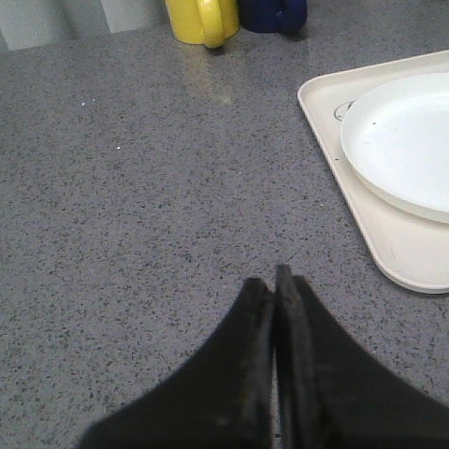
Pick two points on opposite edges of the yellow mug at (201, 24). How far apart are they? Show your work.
Real span: about 8.4 cm
Edges: (171, 24), (238, 24)
Span in the image = 238 - 171 = 67 px
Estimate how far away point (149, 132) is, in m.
0.440
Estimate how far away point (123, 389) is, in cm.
25.3
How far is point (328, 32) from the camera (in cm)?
56.1
